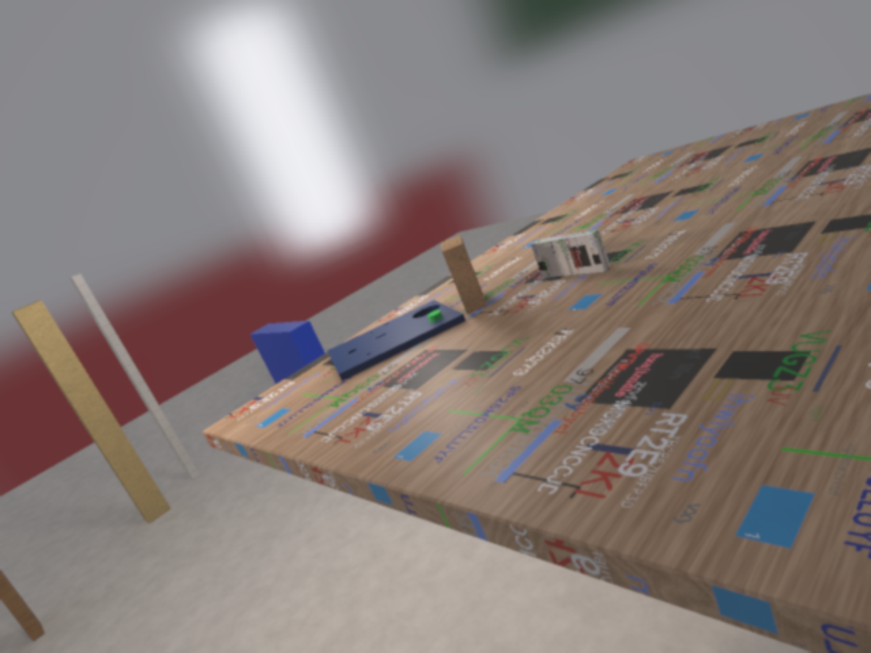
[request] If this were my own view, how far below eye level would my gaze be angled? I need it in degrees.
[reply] approx. 16°
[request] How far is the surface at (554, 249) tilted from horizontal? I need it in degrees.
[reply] approx. 90°
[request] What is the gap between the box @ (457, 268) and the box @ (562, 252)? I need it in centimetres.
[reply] approx. 10 cm
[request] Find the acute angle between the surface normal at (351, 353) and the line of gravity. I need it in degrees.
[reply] approx. 0°
